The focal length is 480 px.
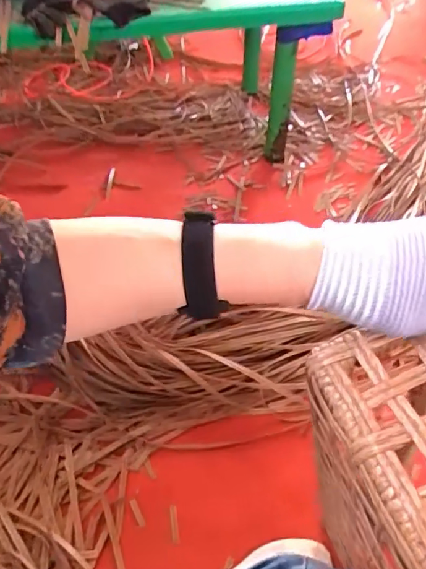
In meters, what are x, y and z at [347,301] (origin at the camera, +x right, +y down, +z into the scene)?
(0.086, 0.011, 0.309)

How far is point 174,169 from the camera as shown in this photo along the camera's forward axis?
1.717 meters

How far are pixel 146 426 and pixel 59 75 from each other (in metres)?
1.769

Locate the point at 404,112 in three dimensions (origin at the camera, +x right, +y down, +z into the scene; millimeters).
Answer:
(753, -679, 1901)

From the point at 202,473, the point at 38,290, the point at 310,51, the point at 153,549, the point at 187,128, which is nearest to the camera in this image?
the point at 38,290

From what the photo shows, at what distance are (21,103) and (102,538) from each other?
5.607 ft

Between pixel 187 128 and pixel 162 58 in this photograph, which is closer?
pixel 187 128

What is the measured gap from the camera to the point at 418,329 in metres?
0.311

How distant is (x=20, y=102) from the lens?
1.977 metres

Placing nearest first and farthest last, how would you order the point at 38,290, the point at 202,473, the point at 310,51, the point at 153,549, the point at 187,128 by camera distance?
the point at 38,290
the point at 153,549
the point at 202,473
the point at 187,128
the point at 310,51

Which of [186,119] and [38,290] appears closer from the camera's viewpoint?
[38,290]

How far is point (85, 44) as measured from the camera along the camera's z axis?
1166 millimetres

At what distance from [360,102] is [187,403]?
4.753 ft

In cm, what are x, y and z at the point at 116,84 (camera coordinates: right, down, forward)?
(-43.5, -90.2, 215.3)

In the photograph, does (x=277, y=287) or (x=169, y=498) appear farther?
(x=169, y=498)

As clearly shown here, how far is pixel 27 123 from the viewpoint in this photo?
195.5 cm

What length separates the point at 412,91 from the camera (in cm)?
194.9

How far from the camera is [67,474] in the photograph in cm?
94.2

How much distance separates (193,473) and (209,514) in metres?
0.081

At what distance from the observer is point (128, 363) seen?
1.022 meters

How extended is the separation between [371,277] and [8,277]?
0.218 m

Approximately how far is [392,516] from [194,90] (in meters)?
2.116

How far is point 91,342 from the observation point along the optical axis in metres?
1.028
